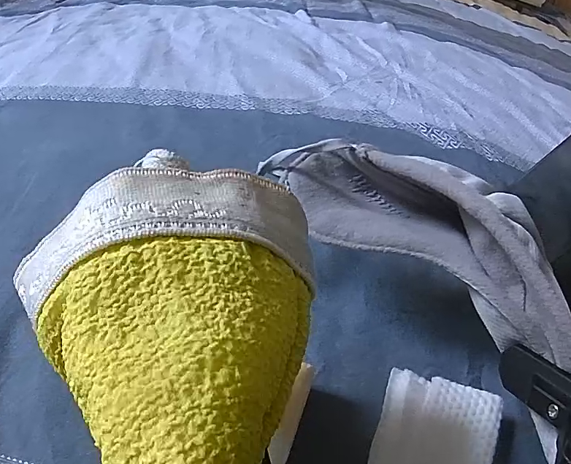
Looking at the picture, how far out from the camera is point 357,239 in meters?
0.179

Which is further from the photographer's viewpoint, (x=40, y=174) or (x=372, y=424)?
(x=40, y=174)

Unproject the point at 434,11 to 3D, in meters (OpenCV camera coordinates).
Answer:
(0.297, -0.427, 0.756)

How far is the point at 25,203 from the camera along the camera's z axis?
23.9 centimetres

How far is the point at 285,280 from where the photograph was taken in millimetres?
98

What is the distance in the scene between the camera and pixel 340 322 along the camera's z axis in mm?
208

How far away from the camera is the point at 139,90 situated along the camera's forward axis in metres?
0.353

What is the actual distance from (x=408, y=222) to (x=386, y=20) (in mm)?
538

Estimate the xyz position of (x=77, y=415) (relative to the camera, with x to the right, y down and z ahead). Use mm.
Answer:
(-83, 72, 156)

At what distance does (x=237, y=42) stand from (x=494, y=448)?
0.435m

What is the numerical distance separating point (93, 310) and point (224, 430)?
3.5 cm

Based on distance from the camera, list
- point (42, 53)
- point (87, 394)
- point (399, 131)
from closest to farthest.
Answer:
point (87, 394) → point (399, 131) → point (42, 53)

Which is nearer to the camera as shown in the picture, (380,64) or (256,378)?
(256,378)

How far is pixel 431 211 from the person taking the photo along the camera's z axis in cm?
17.3

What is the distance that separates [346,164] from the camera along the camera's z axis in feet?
0.605

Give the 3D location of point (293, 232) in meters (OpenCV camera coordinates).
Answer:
(0.002, 0.000, 0.108)

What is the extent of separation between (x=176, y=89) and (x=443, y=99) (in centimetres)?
24.9

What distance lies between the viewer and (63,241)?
0.299 ft

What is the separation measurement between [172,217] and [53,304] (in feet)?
0.103

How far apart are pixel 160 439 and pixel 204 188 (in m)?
0.057

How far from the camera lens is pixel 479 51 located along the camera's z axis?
1.953ft

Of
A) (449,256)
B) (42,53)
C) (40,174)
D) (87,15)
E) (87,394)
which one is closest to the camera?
(87,394)

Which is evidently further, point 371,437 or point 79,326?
point 371,437
